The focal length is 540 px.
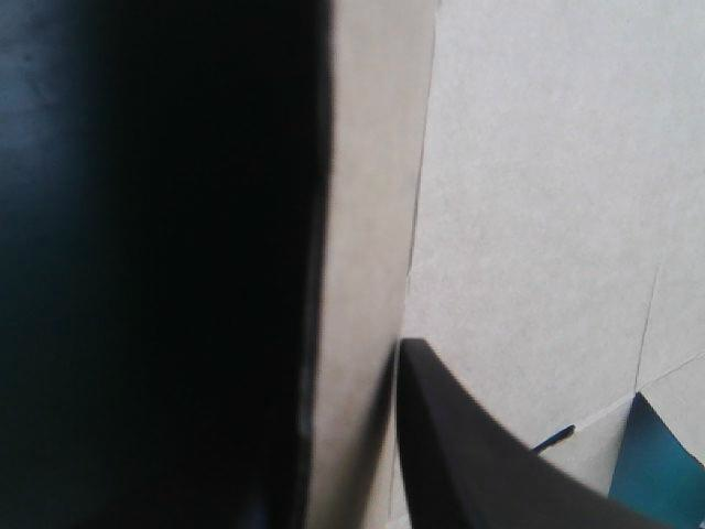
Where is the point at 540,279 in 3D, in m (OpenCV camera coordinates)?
(0.076, 0.017, 0.217)

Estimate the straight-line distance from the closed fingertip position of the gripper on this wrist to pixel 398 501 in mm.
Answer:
97

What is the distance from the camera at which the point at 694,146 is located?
28.0 centimetres

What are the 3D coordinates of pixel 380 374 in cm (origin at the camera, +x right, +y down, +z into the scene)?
(0.6, 2.6, 10.2)

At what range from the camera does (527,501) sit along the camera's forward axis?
0.205ft

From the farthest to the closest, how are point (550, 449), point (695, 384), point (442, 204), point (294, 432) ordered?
point (695, 384), point (550, 449), point (442, 204), point (294, 432)

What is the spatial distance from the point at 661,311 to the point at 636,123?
0.129 m

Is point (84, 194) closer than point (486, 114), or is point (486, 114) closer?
point (84, 194)

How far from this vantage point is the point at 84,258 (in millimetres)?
102

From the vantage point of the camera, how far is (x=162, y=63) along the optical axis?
0.102 meters

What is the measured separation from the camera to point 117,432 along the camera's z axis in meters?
0.115

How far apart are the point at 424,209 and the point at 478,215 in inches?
1.05

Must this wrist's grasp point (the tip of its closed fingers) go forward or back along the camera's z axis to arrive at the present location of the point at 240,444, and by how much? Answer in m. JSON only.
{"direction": "back", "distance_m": 0.043}

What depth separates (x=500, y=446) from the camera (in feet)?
0.251

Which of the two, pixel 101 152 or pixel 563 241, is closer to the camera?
pixel 101 152

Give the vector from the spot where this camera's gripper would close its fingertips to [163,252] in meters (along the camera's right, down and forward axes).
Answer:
(-0.039, -0.028, -0.010)

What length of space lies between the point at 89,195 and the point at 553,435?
0.239 metres

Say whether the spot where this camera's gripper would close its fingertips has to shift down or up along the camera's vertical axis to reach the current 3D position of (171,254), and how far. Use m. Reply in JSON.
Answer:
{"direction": "up", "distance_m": 0.028}

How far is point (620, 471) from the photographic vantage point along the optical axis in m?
0.325

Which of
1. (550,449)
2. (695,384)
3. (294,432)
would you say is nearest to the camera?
(294,432)

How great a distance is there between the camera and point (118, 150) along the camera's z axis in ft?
0.331

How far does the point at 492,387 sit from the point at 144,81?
0.172 metres

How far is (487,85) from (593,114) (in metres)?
0.067

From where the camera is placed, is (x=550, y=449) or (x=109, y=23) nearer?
(x=109, y=23)

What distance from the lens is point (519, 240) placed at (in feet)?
0.657

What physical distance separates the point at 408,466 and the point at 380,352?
0.020 m

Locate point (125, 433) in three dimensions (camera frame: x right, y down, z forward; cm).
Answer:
(-4.7, 4.1, 11.6)
